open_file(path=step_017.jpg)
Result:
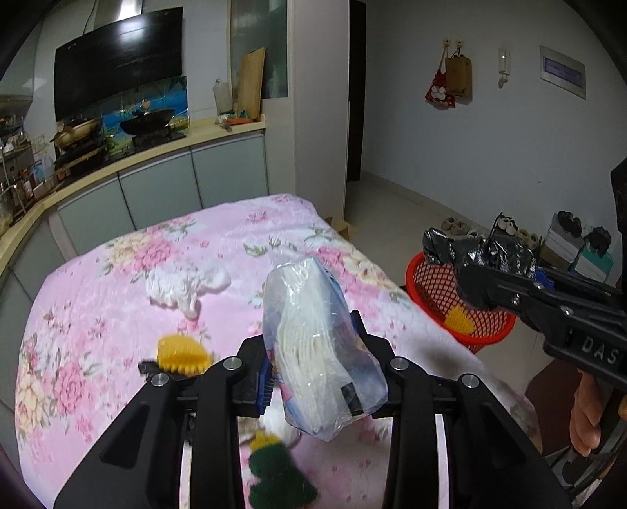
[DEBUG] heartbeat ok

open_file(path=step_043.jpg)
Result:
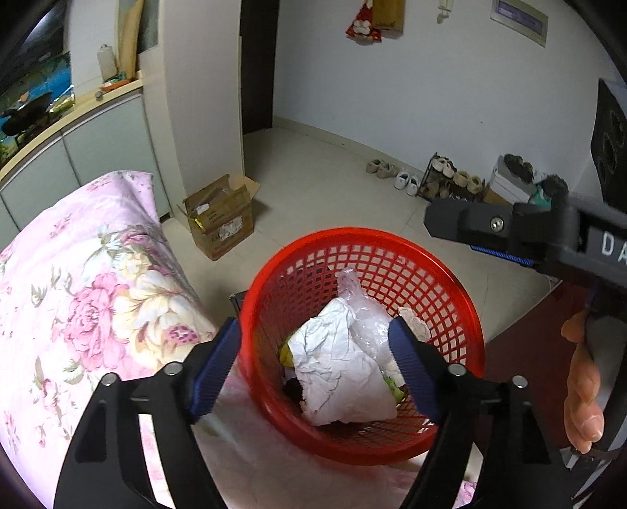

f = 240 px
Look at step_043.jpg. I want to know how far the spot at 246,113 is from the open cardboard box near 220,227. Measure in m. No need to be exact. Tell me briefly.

Roughly 1.45 m.

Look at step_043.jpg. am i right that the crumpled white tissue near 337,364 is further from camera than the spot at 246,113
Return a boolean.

False

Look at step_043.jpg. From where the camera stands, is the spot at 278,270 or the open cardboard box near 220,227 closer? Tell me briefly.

The spot at 278,270 is in front.

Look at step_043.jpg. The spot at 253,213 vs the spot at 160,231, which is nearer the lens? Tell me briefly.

The spot at 160,231, I think.

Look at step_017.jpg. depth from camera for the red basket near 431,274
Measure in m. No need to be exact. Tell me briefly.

It's 0.42 m away.

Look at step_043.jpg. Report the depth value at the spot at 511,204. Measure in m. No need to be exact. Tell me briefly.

1.09 m or so.

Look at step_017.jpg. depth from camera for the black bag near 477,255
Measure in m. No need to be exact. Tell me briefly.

Somewhere near 0.12 m.

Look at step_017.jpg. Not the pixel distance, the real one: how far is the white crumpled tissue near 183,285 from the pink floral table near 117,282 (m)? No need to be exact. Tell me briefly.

Around 0.17 m.

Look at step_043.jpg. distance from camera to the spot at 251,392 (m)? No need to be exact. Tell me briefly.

Its depth is about 0.13 m.

